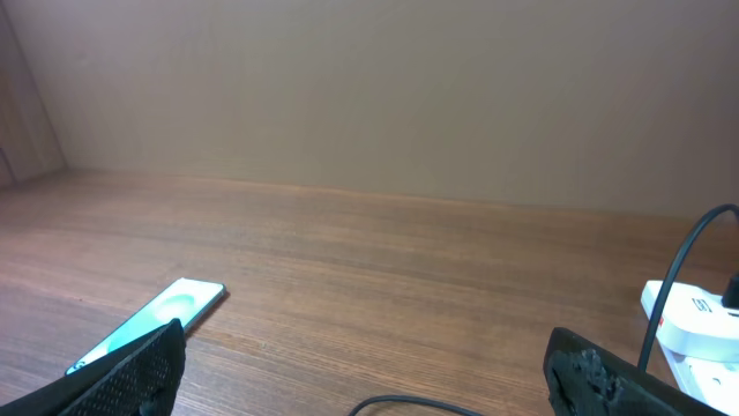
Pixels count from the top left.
> How far back from the lens is the spot at (x=389, y=17)? In metres, please. A rough figure will do.
Close to 0.54m.
> For this image, determine the depth of the spot at (x=454, y=252). In metres, please. A rough figure will do.
That's 0.48m.
> Would you say the spot at (x=594, y=160) sits under 0.3m away from the camera? Reply YES or NO.
NO
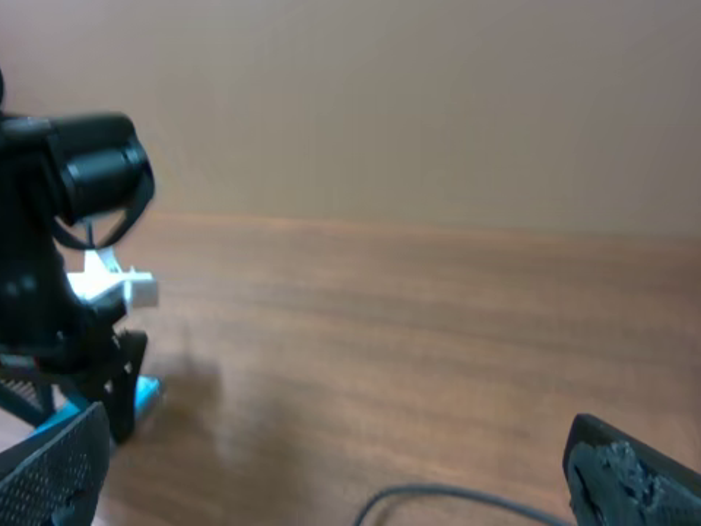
> How far back from the lens is the spot at (x=187, y=200)? In metres, please. A rough figure will do.
Close to 0.77m.
> For this image, determine the depth of the spot at (x=140, y=498). In metres, please. A rough figure will do.
That's 0.30m.
> Would you say the spot at (x=294, y=281) sits under 0.3m away from the camera? Reply YES or NO.
NO
